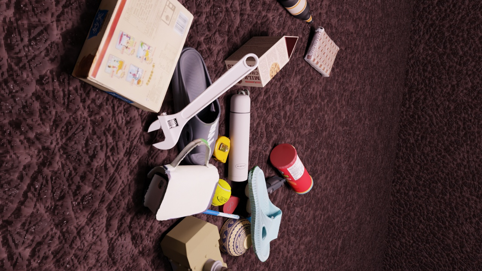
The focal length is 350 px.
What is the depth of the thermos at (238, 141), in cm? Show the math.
Edges: (240, 90), (238, 181)
Actual size parallel to the image plane ≈ 23.7 cm
Apparent size = sqrt((240 - 238)^2 + (181 - 90)^2) = 91 px
Distance from the camera = focal length * actual size / apparent size = 350 * 23.7 / 91 = 91.2 cm
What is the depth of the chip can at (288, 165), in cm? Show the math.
Edges: (275, 146), (311, 189)
Actual size parallel to the image plane ≈ 18.5 cm
Apparent size = sqrt((311 - 275)^2 + (189 - 146)^2) = 56 px
Distance from the camera = focal length * actual size / apparent size = 350 * 18.5 / 56 = 115.6 cm
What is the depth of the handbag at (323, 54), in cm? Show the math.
Edges: (318, 26), (327, 76)
Actual size parallel to the image plane ≈ 18.3 cm
Apparent size = sqrt((327 - 318)^2 + (76 - 26)^2) = 51 px
Distance from the camera = focal length * actual size / apparent size = 350 * 18.3 / 51 = 125.6 cm
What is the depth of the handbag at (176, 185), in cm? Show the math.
Edges: (194, 140), (194, 214)
Actual size parallel to the image plane ≈ 15.7 cm
Apparent size = 214 - 140 = 74 px
Distance from the camera = focal length * actual size / apparent size = 350 * 15.7 / 74 = 74.3 cm
